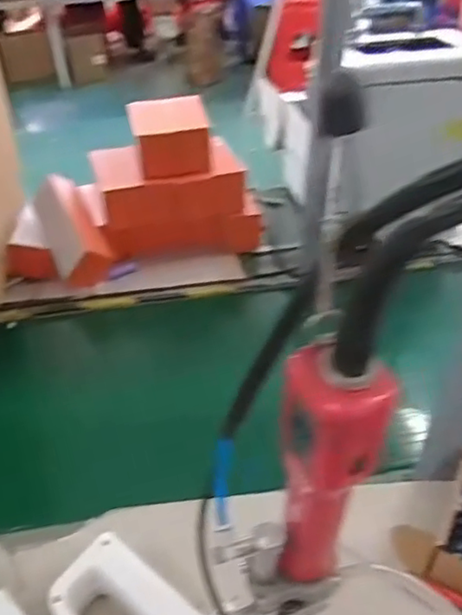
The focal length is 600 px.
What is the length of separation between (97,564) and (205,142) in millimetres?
696

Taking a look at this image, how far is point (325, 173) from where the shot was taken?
0.941 m

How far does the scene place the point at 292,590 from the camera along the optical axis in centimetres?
32.5

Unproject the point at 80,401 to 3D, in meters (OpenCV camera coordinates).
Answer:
(-0.217, 0.136, 0.850)

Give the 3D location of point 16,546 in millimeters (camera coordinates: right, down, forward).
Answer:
(-212, 235, 552)

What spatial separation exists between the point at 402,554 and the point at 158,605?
250 mm

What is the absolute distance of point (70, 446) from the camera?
2.681ft

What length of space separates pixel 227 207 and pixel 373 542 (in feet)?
2.009

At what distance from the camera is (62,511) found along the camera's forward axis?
2.553 ft

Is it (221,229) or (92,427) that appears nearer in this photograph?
(92,427)

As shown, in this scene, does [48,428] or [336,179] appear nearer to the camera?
[48,428]

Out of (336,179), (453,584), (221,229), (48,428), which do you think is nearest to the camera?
(453,584)

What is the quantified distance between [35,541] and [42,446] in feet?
0.795

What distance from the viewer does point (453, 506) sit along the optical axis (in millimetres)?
571

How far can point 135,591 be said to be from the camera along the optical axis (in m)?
0.459

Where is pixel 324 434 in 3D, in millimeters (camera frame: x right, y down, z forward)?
(37, 51, 236)

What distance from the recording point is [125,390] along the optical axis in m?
0.894

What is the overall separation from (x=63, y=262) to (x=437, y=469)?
2.180ft

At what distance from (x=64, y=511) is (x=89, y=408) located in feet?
0.498

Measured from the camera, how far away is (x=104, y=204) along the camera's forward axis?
38.39 inches

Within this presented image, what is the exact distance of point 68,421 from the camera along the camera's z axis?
827mm

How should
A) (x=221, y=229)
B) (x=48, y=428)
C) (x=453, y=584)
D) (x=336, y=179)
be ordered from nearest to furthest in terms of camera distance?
(x=453, y=584) → (x=48, y=428) → (x=336, y=179) → (x=221, y=229)
